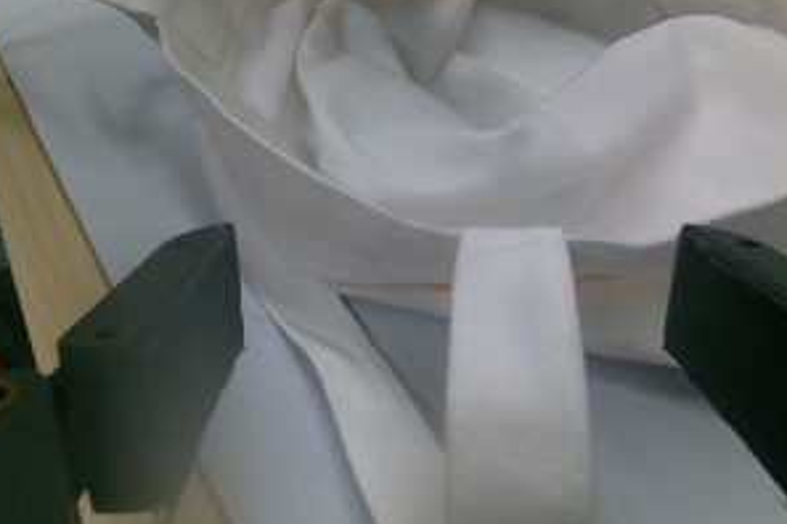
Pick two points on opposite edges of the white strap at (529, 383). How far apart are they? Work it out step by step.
Physical span ~ 2.3 cm
Opposite edges: (446, 383), (586, 383)
Span in pixels = 586 - 446 = 140 px
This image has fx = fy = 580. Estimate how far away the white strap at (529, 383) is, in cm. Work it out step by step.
Distance from the camera = focal length * physical span / span in pixels = 580 * 2.3 / 140 = 9.5 cm
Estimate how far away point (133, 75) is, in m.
0.319
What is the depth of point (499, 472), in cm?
9.1
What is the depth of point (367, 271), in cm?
16.4
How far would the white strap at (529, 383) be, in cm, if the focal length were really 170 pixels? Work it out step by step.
Distance from the camera = focal length * physical span / span in pixels = 170 * 2.3 / 140 = 2.8 cm
